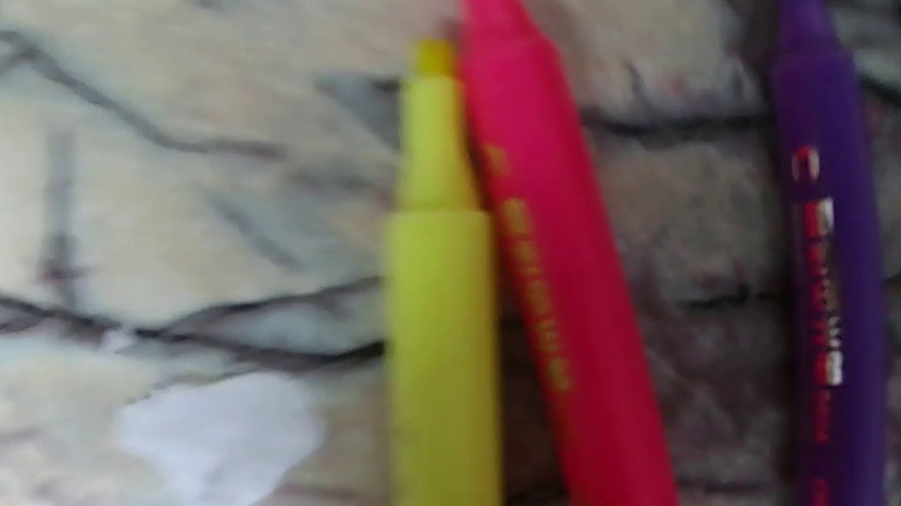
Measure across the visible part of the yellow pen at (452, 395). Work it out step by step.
True size ≈ 1.5 cm
Endpoints: (389, 397), (499, 394)
Apparent size = √((499 − 389)² + (397 − 394)²) = 110 px
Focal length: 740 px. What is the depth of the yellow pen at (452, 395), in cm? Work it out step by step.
Distance = focal length × true size / apparent size = 740 × 1.5 / 110 = 10.1 cm
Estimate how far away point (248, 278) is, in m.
0.112
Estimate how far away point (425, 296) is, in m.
0.098
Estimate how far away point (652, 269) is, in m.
0.110
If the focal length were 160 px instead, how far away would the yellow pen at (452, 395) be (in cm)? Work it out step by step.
Distance = focal length × true size / apparent size = 160 × 1.5 / 110 = 2.2 cm
